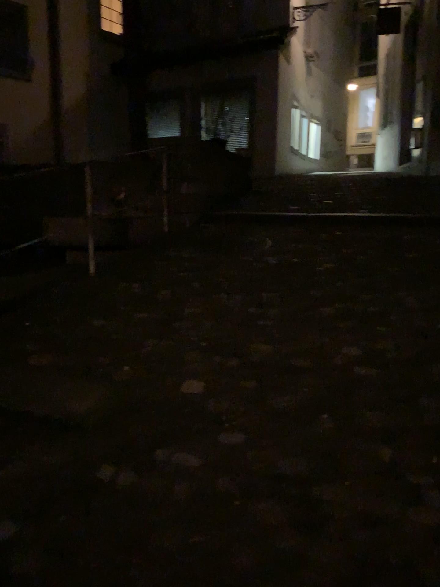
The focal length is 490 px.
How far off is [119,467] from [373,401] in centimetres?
104

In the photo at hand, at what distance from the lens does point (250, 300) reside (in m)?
2.96

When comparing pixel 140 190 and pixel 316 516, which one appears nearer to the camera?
pixel 316 516

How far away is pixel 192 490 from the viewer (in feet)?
5.12

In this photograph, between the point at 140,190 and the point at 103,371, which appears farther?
the point at 140,190

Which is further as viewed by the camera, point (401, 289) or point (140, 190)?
point (140, 190)

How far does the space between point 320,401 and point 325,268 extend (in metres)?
1.65

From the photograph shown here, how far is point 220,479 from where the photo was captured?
1611 millimetres

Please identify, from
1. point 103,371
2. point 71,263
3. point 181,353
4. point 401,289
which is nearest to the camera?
point 103,371

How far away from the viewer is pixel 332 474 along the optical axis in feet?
5.33

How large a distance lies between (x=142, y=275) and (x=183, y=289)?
424 millimetres

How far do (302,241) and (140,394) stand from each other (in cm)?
250

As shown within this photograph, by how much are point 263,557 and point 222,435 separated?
1.79 ft

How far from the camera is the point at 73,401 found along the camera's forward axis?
80.0 inches

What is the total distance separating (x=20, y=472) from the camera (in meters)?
1.66

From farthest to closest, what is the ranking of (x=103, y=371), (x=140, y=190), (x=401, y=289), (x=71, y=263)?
1. (x=140, y=190)
2. (x=71, y=263)
3. (x=401, y=289)
4. (x=103, y=371)

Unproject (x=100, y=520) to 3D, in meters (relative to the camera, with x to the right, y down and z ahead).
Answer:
(-0.35, 0.69, 1.44)

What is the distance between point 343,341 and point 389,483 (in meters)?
0.96

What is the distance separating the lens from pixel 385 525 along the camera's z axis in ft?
4.70

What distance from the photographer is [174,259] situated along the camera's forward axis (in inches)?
149

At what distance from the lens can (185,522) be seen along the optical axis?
143 centimetres

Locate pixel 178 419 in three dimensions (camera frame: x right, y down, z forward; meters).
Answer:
(-0.16, 0.52, 1.91)

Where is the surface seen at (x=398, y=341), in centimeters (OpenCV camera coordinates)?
(91, 28, 247)
